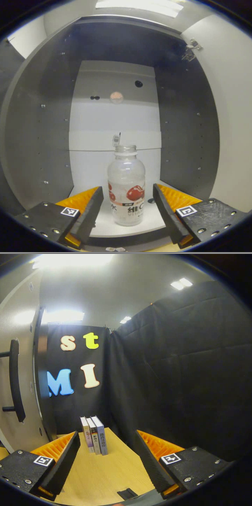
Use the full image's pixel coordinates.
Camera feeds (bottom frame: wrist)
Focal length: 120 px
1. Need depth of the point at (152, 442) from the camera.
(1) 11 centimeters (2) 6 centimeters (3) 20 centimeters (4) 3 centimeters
1
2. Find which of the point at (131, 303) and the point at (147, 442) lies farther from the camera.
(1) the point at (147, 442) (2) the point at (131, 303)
2
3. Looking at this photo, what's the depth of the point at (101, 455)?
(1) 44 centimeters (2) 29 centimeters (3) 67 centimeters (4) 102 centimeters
1
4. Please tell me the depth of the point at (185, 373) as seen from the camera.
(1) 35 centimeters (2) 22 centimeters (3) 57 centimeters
3
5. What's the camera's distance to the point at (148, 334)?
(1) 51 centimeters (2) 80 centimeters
2
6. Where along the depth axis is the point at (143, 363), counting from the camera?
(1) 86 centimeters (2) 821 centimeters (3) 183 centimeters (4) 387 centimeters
1
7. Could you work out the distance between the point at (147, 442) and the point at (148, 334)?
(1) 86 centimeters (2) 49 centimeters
1
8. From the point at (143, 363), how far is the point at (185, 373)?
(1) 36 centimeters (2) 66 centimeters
1
